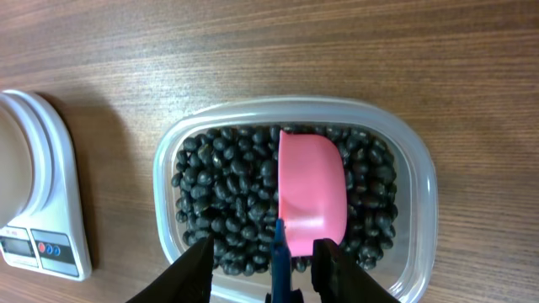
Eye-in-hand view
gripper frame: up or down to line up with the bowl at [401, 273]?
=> To aim directly at the bowl at [401, 273], the end effector must shift, in its own frame, down.
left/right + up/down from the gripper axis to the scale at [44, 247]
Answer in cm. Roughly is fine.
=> The in-plane displacement from the gripper axis to the scale at [44, 247] amounts to 26 cm left and 16 cm down.
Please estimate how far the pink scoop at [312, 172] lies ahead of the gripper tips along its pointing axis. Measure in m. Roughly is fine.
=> The along-axis distance from the fingertips to the pink scoop at [312, 172] works out to 0.05 m.
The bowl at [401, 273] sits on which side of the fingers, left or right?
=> The side of the gripper that the bowl at [401, 273] is on is the right.
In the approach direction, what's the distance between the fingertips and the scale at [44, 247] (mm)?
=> Measured along the approach axis, the fingertips are short of the scale at [44, 247] by 169 mm.
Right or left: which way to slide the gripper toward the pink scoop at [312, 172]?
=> The pink scoop at [312, 172] is positioned to the gripper's right.
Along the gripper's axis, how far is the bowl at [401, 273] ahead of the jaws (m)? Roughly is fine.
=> Along the gripper's pointing direction, the bowl at [401, 273] lies ahead of the fingertips by 0.03 m.
